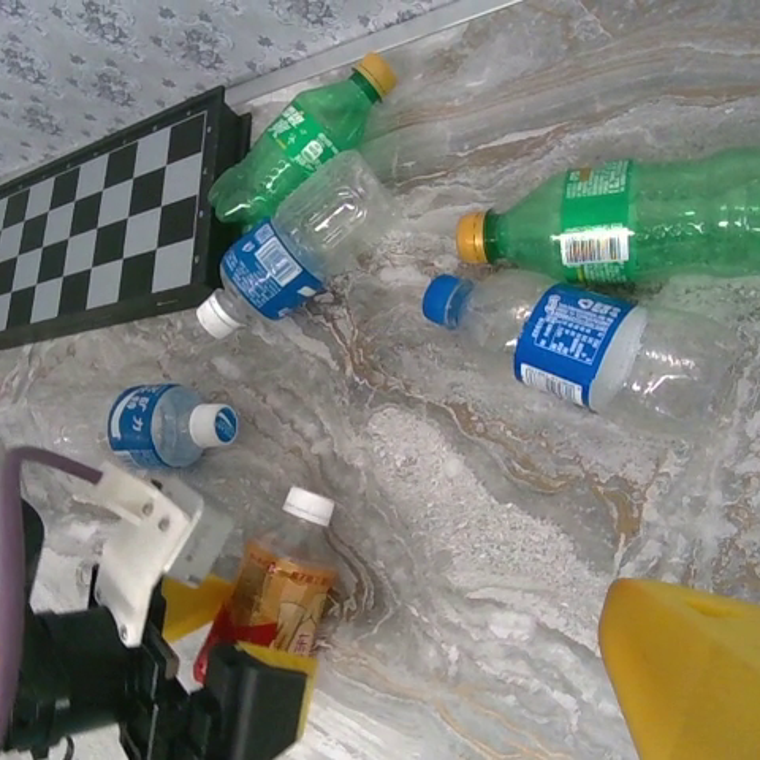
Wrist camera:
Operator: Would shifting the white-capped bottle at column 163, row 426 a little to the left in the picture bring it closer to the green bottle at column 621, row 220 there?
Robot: no
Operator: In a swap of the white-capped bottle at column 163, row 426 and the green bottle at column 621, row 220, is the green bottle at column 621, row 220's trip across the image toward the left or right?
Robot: left
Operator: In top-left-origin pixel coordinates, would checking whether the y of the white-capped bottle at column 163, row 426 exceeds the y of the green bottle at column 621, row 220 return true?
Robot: yes
